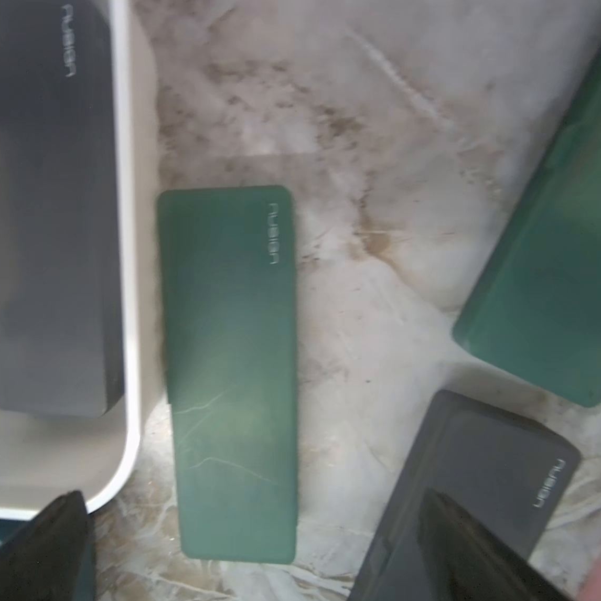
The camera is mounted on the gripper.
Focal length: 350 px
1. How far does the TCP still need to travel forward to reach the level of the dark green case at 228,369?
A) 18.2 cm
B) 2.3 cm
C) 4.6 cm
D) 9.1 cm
D
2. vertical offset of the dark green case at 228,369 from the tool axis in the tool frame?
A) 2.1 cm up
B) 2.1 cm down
B
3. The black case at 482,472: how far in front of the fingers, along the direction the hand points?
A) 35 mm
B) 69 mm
B
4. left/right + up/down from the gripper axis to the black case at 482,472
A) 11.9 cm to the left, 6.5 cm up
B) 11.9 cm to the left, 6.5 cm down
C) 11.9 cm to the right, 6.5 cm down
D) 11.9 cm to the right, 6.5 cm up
C
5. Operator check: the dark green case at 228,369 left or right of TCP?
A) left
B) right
A
